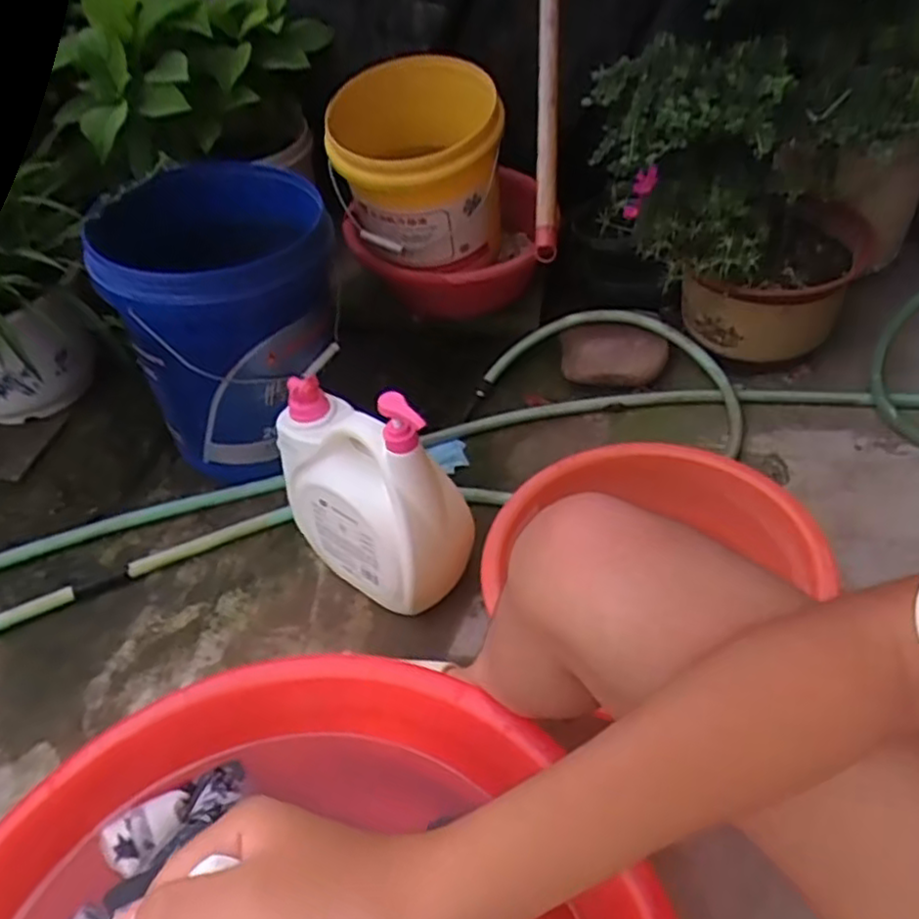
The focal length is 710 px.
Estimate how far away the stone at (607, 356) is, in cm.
115.1
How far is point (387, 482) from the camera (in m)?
0.799
